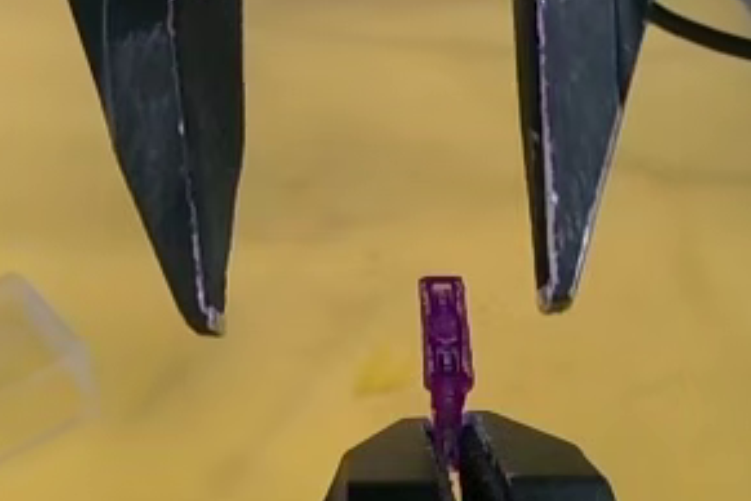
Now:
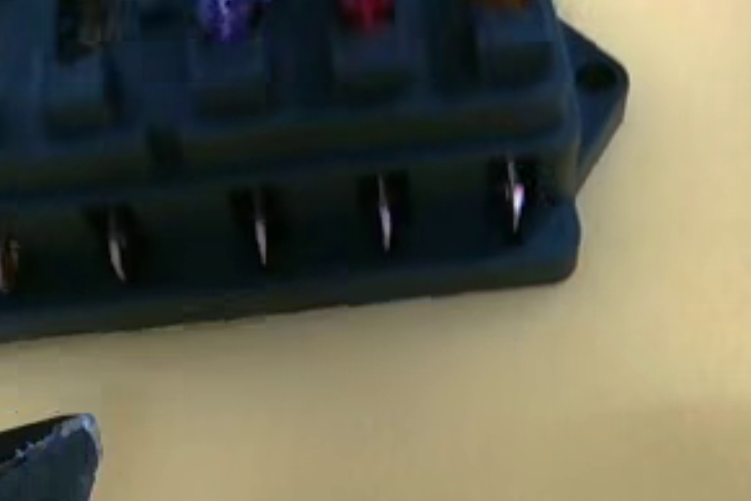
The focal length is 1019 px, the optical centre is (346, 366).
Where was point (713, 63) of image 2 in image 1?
out of view
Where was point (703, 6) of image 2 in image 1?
out of view
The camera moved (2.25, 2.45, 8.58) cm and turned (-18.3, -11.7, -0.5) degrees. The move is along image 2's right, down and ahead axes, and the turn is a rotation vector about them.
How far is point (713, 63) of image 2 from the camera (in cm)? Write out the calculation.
Same point in image 1: out of view, so can't triangulate
Depth by eye: about 13.4 cm
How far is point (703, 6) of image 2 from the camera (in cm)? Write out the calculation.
Same point in image 1: out of view, so can't triangulate
Depth by eye: about 13.7 cm
